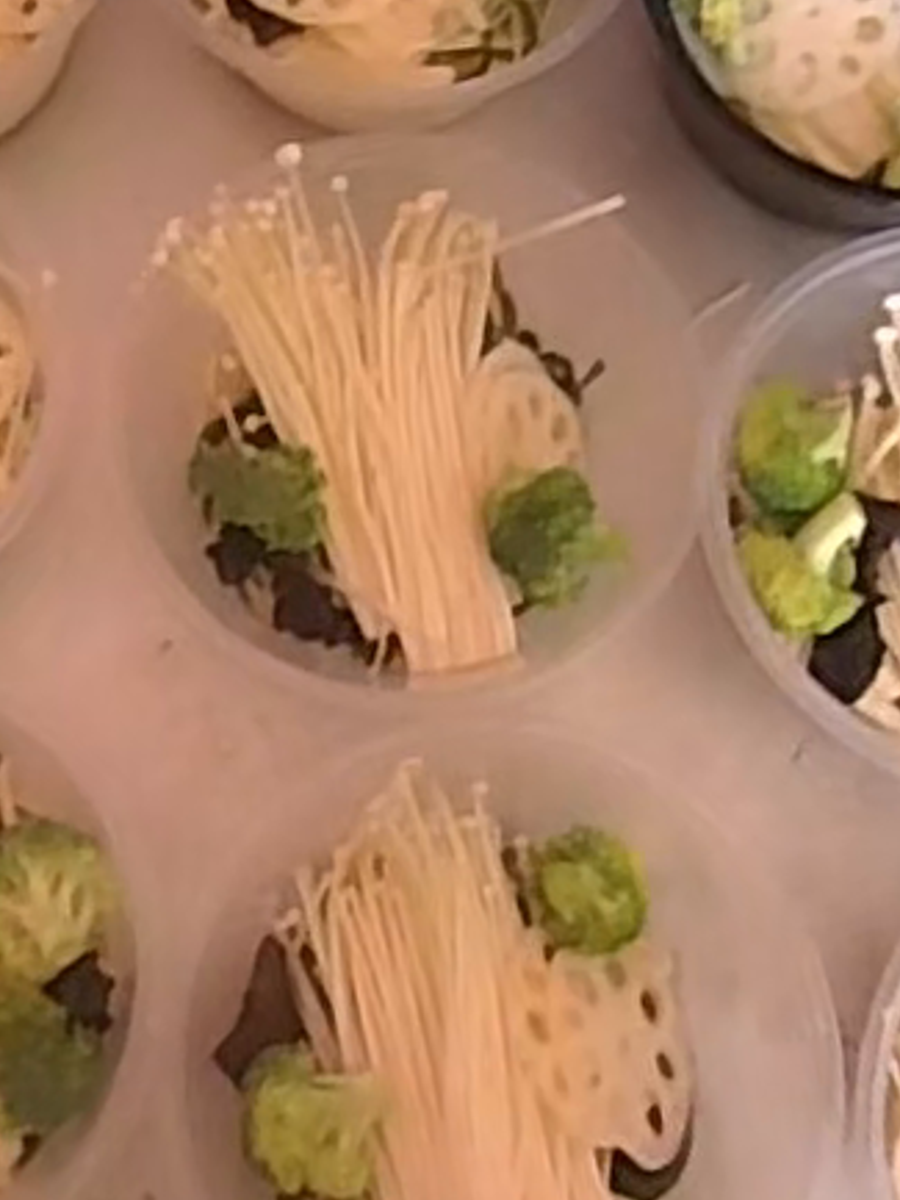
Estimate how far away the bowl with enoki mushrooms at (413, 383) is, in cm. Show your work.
Opposite edges: (123, 416), (703, 416)
Physical size ≈ 17.2 cm
Size in the image = 703 - 123 = 580 px
Focal length ≈ 1720 px
Depth = focal length × physical size / size in the image = 1720 × 17.2 / 580 = 51.0 cm
